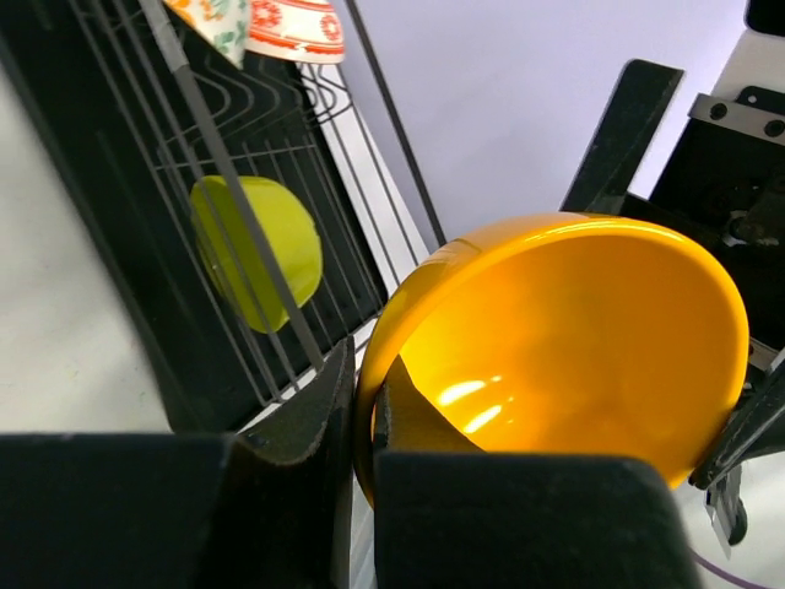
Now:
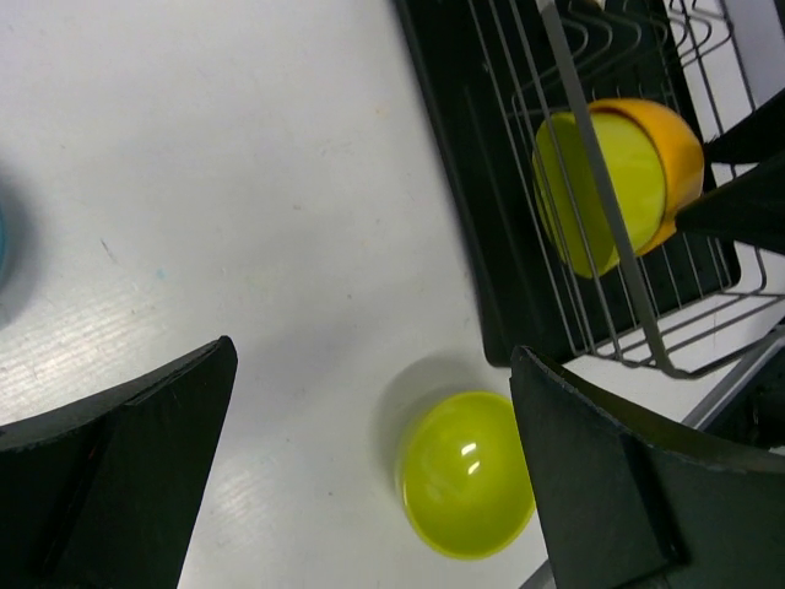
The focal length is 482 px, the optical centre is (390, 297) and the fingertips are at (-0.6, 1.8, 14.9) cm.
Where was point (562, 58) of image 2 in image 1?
[202, 117]
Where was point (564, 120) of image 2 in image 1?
[216, 182]
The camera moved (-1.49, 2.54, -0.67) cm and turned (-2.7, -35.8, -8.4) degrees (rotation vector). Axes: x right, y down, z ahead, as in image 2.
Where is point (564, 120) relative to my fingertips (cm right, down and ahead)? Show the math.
Match in image 1: (216, 182)
Lens distortion: small
Without the rotation = (216, 182) rotated by (2.7, 35.8, 8.4) degrees = (547, 157)
Disparity in y = 157 − 120 = 37 px
Pixels from centre = 157 − 297 = -140 px
Depth = (focal length × move down − pixels from centre × move ahead) / disparity = (482 × 2.54 − (-140) × (-0.67)) / 37 = (1224.28 − 93.8) / 37 = 1130.48 / 37 = 30.6 cm
Right of the camera = (x − centre x) × depth / focal length = (564 − 390) × 30.6 / 482 = 11.0 cm
Down from the camera = (y − centre y) × depth / focal length = (120 − 297) × 30.6 / 482 = -11.2 cm
From the fingertips = (right, down, depth) − fingertips = (11.0, -11.2, 30.6) − (-0.6, 1.8, 14.9) = (11.6, -13.0, 15.7) cm
Between the fingers? no
